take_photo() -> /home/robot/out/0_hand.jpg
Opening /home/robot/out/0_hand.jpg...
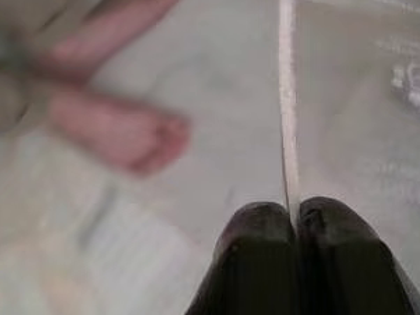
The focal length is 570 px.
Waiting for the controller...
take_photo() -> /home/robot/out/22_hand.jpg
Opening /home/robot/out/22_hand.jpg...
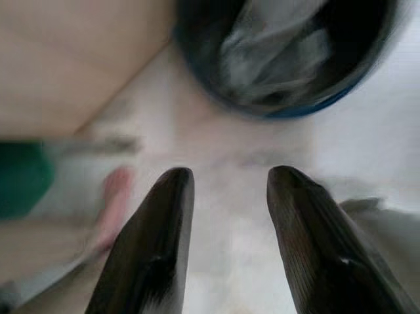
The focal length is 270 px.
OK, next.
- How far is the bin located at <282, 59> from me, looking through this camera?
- Around 52.1 centimetres.
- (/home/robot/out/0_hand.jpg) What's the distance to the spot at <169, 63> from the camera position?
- Around 77.3 centimetres.
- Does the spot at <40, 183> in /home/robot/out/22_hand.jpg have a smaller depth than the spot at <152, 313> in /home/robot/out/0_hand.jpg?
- No.
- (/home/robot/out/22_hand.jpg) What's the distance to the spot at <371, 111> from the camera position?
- Around 55.1 centimetres.
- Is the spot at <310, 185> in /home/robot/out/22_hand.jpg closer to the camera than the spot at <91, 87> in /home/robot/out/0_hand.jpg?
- Yes.
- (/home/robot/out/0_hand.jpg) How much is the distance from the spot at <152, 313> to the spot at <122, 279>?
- Around 6.1 centimetres.
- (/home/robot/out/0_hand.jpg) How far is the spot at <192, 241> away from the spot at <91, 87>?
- Around 26.1 centimetres.
